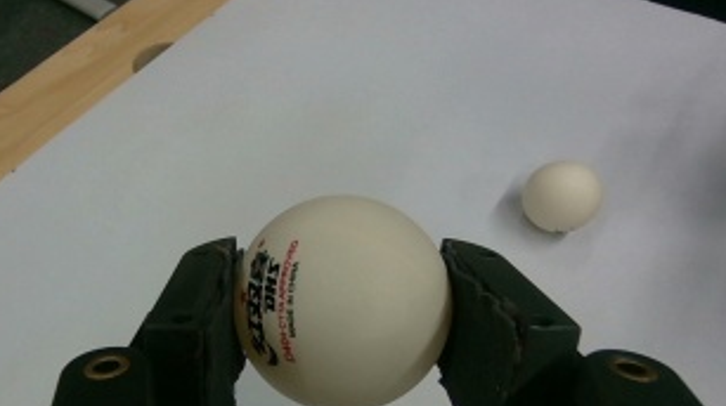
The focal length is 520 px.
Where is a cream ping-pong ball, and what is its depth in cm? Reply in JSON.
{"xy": [344, 352], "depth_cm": 8.2}
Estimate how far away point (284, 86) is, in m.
0.368
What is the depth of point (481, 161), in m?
0.326
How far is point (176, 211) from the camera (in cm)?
31.3
